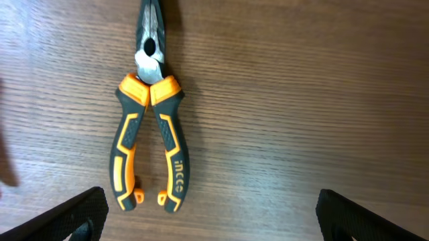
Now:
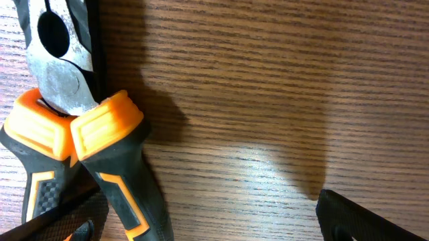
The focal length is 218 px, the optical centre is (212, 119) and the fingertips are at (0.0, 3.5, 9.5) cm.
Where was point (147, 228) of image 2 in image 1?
[179, 150]
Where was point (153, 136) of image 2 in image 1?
[184, 102]
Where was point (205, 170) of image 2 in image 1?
[211, 123]
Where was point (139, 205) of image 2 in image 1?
[176, 135]
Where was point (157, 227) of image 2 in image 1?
[183, 151]
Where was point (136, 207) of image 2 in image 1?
[175, 136]
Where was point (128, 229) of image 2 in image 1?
[168, 150]
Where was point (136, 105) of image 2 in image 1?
[178, 83]
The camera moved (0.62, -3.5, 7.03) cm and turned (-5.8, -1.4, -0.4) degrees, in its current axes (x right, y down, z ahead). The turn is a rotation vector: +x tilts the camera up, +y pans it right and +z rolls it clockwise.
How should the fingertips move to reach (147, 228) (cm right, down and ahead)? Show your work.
In image 1: (179, 150)
Lens distortion: small
Without the rotation = (179, 150) rotated by (5.8, 1.4, 0.4) degrees = (185, 127)
Parallax in y = 127 - 228 = -101 px
Pixels from centre = 127 - 119 = 8 px
Depth = (focal length · move down - pixels from centre · move ahead) / parallax = (218 · (-3.5) - 8 · 7.03) / (-101) = (-763 - 56.24) / (-101) = -819.24 / (-101) = 8.1 cm
Right of the camera = (x - centre x) · depth / focal length = (147 - 212) · 8.1 / 218 = -2.4 cm
Down from the camera = (y - centre y) · depth / focal length = (228 - 119) · 8.1 / 218 = 4.0 cm
Offset = (right, down, depth) - fingertips = (-2.4, 4.0, 8.1) - (0.0, 3.5, 9.5) = (-2.4, 0.5, -1.4) cm
Would closing now pinch that exact spot? maybe
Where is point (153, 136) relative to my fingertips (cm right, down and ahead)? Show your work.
In image 1: (184, 102)
Lens distortion: small
Without the rotation = (184, 102) rotated by (5.8, 1.4, 0.4) degrees = (189, 79)
Parallax in y = 79 - 136 = -57 px
Pixels from centre = 79 - 119 = -40 px
Depth = (focal length · move down - pixels from centre · move ahead) / parallax = (218 · (-3.5) - (-40) · 7.03) / (-57) = (-763 - (-281.2)) / (-57) = -481.8 / (-57) = 8.5 cm
Right of the camera = (x - centre x) · depth / focal length = (153 - 212) · 8.5 / 218 = -2.3 cm
Down from the camera = (y - centre y) · depth / focal length = (136 - 119) · 8.5 / 218 = 0.7 cm
Offset = (right, down, depth) - fingertips = (-2.3, 0.7, 8.5) - (0.0, 3.5, 9.5) = (-2.3, -2.8, -1.0) cm
Would closing now pinch that exact spot? no
